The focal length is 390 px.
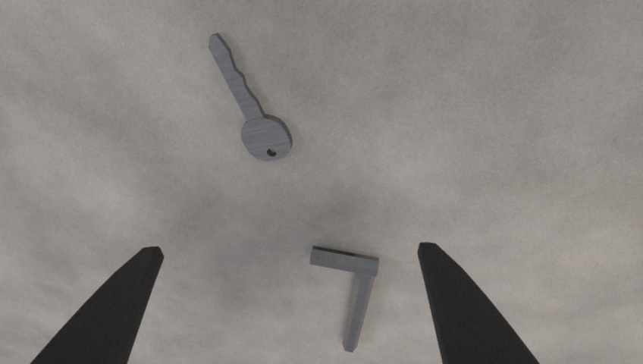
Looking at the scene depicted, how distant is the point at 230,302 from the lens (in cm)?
24.5

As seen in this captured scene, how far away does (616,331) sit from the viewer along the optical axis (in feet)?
0.642

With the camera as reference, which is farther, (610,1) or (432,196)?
(432,196)

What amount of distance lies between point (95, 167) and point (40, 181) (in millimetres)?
40

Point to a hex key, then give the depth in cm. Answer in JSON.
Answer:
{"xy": [360, 288], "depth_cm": 19.8}

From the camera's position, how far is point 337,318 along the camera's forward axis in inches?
9.24

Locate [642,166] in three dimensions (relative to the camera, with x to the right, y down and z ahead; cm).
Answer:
(11.4, -0.5, 13.7)

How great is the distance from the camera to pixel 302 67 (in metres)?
0.136

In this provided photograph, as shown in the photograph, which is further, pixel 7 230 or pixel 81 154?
pixel 7 230

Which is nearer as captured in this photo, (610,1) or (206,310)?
(610,1)

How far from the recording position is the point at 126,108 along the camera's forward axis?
0.162 metres

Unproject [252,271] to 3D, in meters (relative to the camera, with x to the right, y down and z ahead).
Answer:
(-0.039, 0.051, 0.220)

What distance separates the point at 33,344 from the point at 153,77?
340 mm

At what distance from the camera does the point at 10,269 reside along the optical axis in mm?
270

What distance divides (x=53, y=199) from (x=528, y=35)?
23.5 cm

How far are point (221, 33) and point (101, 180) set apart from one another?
0.108 m

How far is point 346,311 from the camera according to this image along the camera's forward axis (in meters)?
0.228

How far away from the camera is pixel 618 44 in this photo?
0.114 meters
